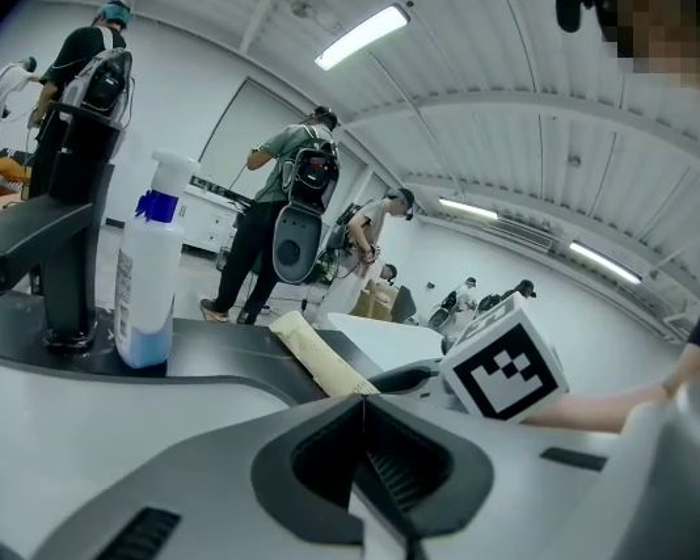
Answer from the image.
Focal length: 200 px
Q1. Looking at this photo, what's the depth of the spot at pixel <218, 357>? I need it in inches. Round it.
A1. Approx. 7in

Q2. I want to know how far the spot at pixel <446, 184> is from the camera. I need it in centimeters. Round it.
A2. Approx. 316cm

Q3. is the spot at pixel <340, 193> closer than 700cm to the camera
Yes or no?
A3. Yes

